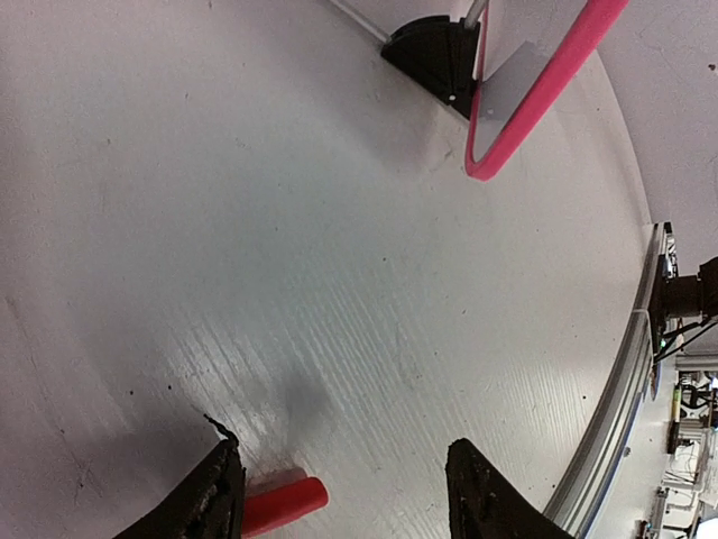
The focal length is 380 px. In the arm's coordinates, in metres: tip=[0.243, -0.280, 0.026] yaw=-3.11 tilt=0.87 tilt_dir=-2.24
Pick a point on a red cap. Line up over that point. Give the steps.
Red cap: at (282, 506)
Going straight down, the gripper lands at: (299, 434)
Error right in the picture: about -0.011 m
Error up in the picture: about -0.021 m
Picture right, in the arm's axes = (cos(yaw), sin(yaw)) = (cos(-3.11), sin(-3.11)) = (-1.000, -0.032)
Picture up, in the arm's axes = (-sin(yaw), cos(yaw)) = (0.032, -1.000)
Move = error right * picture right + error up * picture up = -0.011 * (-1.000, -0.032) + (-0.021) * (0.032, -1.000) = (0.010, 0.021) m
Target = tip + move = (0.243, -0.280) + (0.010, 0.021) = (0.253, -0.259) m
Length of the move = sqrt(0.010^2 + 0.021^2) = 0.023 m
Lined up to begin with (within 0.02 m)? 0.023 >= 0.02, so no
